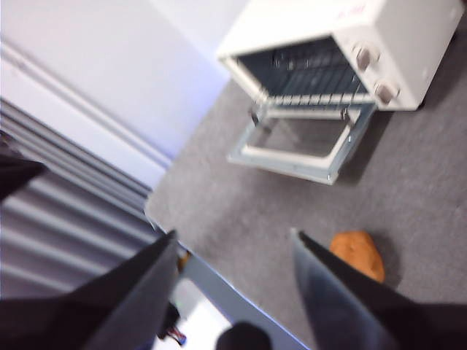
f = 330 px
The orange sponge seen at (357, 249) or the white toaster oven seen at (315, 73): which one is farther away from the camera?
Farther: the white toaster oven
